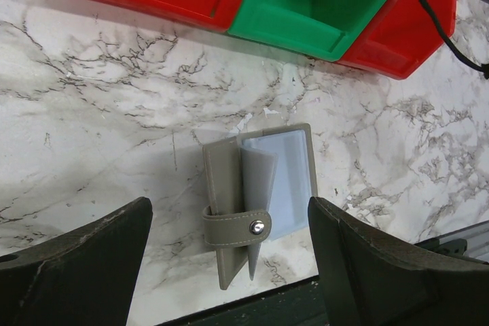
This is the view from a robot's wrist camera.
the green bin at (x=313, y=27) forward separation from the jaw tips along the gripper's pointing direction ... 15.8 cm
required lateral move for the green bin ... right
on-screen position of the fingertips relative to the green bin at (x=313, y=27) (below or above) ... below
